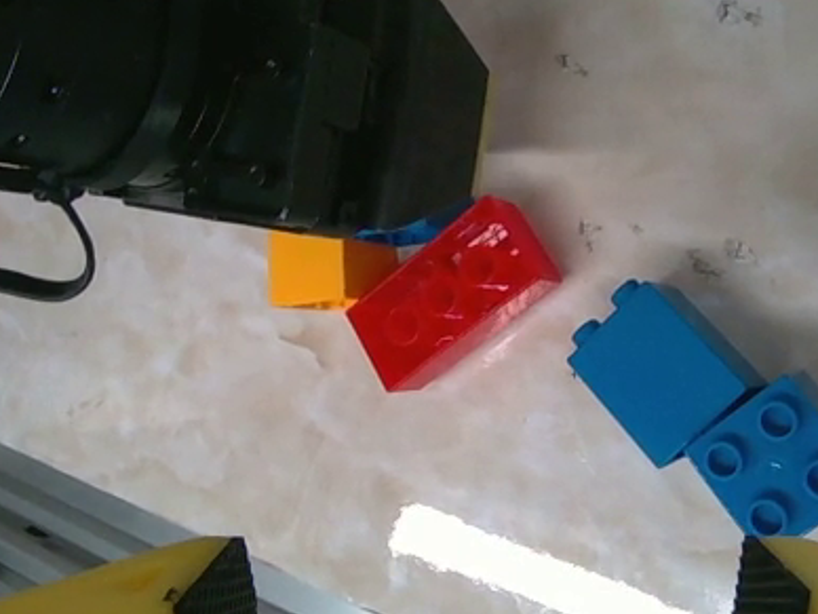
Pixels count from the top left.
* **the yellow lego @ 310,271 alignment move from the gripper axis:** Left 5.9 cm, down 4.7 cm.
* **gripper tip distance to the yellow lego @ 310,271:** 19.0 cm.
